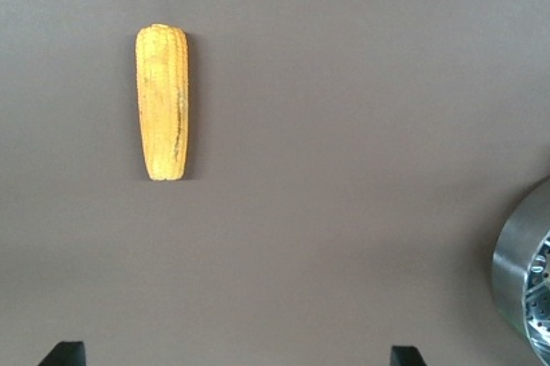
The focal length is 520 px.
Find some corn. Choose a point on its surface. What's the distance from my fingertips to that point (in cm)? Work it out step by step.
Where the fingertips would meet: at (242, 358), depth ≈ 16.4 cm
Corn: at (161, 43), depth ≈ 49.5 cm
Forward = object depth − fingertip depth = 49.5 − 16.4 = 33.1 cm
Right of the fingertips ≈ -9.9 cm
Down from the fingertips ≈ -18.0 cm
Distance = √(forward² + right² + down²) = √(33.1² + (-9.9)² + (-18.0)²) = 39.0 cm
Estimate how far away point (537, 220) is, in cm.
52.1
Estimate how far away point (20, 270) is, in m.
0.580
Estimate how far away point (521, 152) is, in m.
0.562
